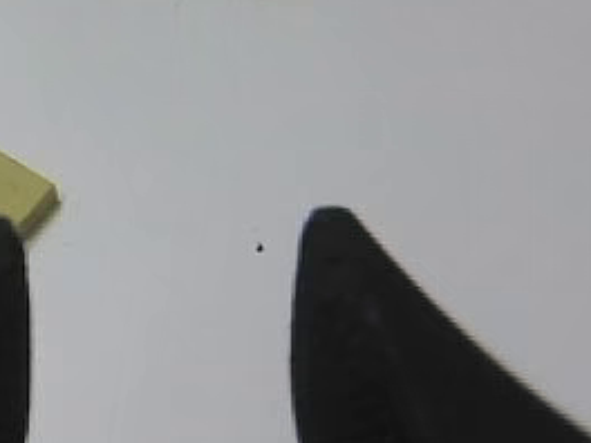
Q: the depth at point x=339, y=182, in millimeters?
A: 396 mm from the camera.
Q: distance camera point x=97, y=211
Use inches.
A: That's 15.1 in.
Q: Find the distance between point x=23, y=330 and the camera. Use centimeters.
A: It's 11.1 cm away.
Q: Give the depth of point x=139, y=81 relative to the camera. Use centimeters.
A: Point x=139, y=81 sits about 41.4 cm away.
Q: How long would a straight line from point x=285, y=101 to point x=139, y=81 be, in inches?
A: roughly 2.2 in
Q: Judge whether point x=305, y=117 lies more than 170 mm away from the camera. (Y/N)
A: Y
